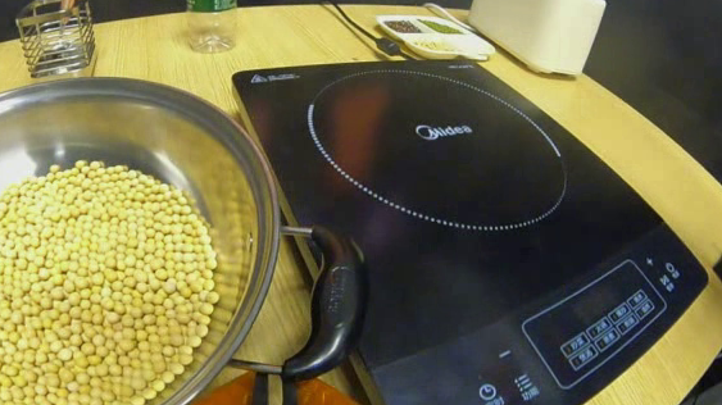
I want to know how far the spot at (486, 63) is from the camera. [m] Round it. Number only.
0.53
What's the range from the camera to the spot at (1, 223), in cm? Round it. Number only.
19
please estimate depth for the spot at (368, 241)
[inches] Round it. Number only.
8
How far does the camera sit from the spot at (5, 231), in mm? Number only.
183
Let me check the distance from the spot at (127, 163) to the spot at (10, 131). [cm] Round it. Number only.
10
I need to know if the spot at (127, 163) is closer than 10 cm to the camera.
No
